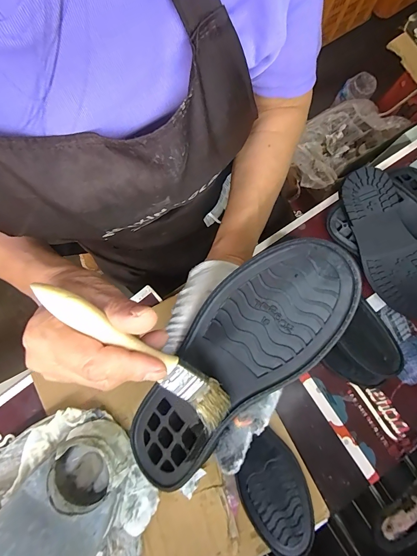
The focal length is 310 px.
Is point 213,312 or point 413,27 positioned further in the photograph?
point 413,27

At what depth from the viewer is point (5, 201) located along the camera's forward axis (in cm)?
21.7

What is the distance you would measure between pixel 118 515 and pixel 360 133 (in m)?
1.252

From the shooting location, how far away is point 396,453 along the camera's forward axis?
42.3 centimetres

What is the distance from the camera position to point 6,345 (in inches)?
50.23

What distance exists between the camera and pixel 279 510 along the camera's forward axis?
1.294ft

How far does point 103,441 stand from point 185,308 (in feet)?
0.668

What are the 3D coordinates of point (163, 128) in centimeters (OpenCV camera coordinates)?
(-2.6, -8.7, 17.0)

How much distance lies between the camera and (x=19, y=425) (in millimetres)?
420

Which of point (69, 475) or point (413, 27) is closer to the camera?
point (69, 475)

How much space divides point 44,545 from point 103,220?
30.8 cm

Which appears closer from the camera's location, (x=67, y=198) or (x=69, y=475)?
(x=67, y=198)

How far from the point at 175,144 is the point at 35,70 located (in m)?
0.082

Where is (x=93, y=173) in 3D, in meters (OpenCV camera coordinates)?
(-0.078, -0.072, 0.203)

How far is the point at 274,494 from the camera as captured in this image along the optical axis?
39.6cm

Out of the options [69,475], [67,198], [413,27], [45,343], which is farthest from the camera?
[413,27]

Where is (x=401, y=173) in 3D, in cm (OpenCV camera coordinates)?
(26.9, -14.7, 41.8)

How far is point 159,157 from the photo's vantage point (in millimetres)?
188

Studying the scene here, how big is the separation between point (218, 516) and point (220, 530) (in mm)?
15

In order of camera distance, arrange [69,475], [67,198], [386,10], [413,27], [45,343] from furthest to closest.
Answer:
[386,10] → [413,27] → [69,475] → [67,198] → [45,343]

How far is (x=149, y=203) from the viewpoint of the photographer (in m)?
0.231

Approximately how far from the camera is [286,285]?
20.6 centimetres

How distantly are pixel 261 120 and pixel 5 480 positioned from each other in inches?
19.73
